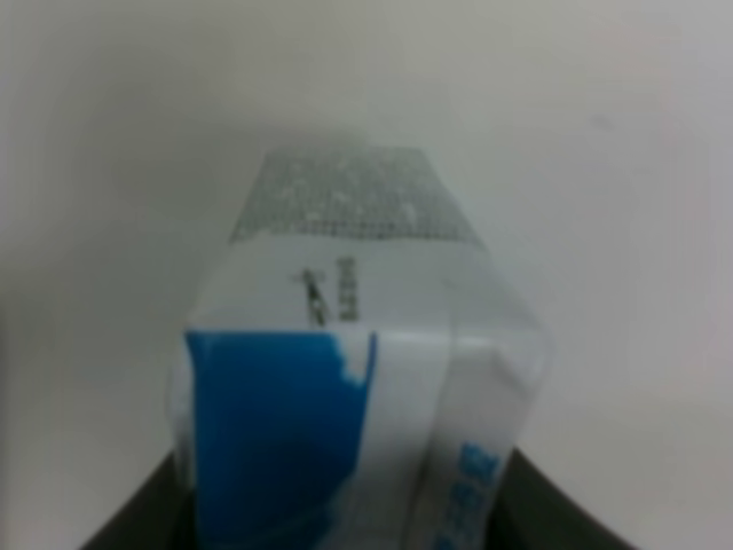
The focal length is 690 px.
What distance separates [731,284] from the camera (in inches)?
8.36
